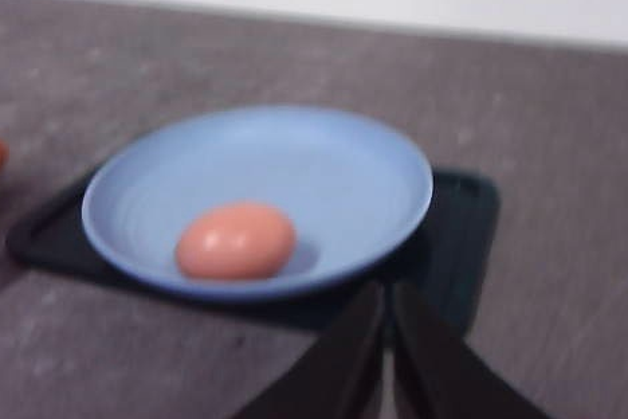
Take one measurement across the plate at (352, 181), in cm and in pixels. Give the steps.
Real size ≈ 18.9 cm
Opposite edges: (83, 223), (433, 184)
Apparent size = sqrt((433 - 83)^2 + (223 - 184)^2) = 352 px
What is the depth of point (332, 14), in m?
0.765
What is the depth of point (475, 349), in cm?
28.8
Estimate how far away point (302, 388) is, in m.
0.081
